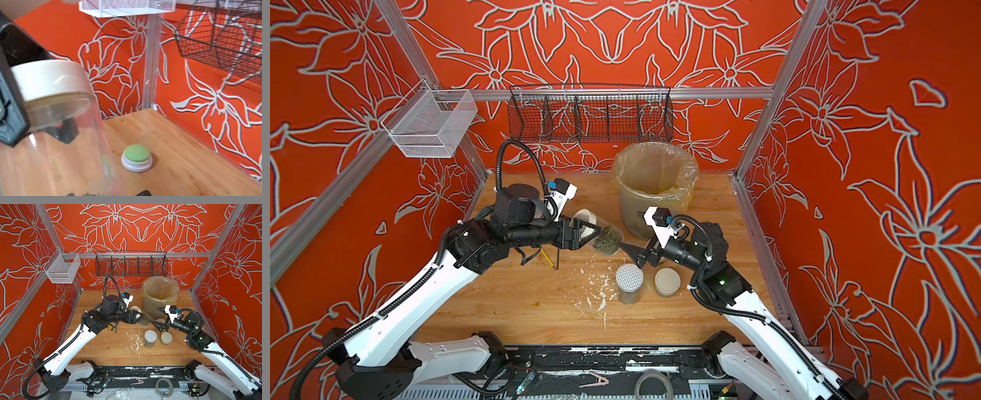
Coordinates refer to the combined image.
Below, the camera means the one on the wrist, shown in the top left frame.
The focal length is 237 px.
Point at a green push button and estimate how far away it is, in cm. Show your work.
Location: (136, 158)
Opposite edges: (133, 144), (139, 172)
Apparent size = sqrt((139 - 133)^2 + (172 - 144)^2) = 29 px
Actual size: about 8.2 cm
Depth = focal length * actual size / apparent size = 237 * 8.2 / 29 = 67.0 cm
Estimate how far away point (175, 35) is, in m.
0.780
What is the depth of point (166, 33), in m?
0.848
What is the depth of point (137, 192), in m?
0.575
